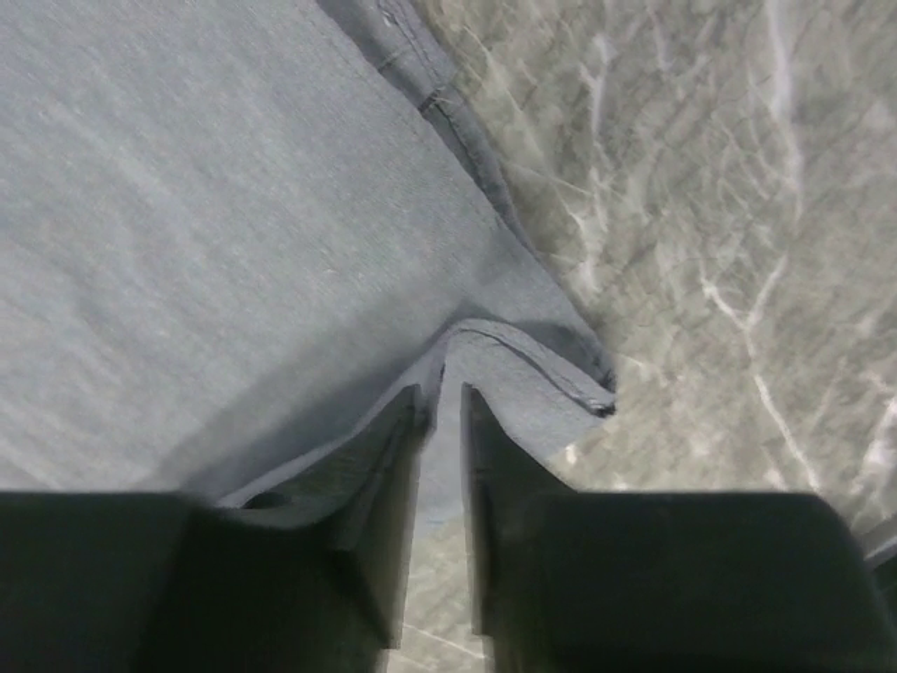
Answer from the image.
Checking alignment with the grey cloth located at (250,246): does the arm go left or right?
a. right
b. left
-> b.
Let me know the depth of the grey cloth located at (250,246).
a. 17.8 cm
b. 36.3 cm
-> a.
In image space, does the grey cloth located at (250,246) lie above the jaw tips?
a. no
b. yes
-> b.
